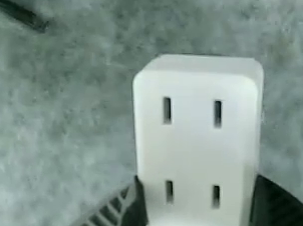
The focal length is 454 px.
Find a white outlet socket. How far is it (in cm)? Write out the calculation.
Pixel: (198, 141)
Edges: (136, 155), (258, 160)
Span in the image = sqrt((258 - 136)**2 + (160 - 155)**2) = 122 px
Physical span ~ 3.1 cm
Depth = focal length * physical span / span in the image = 454 * 3.1 / 122 = 11.5 cm
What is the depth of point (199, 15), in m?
0.129
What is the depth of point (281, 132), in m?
0.140
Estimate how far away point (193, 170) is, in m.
0.113
